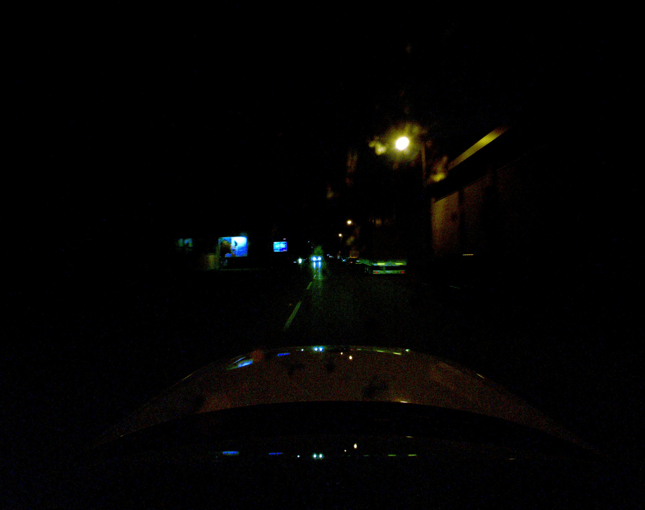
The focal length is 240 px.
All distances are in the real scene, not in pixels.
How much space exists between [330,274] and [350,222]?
41750 mm

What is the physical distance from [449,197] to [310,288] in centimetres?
1430

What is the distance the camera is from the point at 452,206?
18525 mm

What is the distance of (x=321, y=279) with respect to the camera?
15372 mm

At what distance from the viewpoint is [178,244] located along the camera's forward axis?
24539mm

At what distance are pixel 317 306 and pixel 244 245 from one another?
26.7 meters

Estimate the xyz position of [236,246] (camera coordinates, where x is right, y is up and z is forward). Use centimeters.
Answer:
(-1184, 90, 3157)

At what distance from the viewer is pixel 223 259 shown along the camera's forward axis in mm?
34681

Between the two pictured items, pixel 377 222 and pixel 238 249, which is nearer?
pixel 238 249

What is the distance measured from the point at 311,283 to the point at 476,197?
1190 centimetres

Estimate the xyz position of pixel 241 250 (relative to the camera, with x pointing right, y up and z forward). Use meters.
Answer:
(-11.17, 0.34, 31.55)

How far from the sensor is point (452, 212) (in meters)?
18.6

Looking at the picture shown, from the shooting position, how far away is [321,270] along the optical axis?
962 inches

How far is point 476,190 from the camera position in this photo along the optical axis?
1543 centimetres

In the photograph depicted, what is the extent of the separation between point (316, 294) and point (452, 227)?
14144 millimetres

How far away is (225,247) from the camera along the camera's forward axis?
104 feet

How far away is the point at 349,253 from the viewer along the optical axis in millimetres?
32621

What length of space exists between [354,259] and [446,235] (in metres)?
17.4

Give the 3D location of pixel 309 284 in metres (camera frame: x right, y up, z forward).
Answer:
(-0.92, -1.60, 12.56)
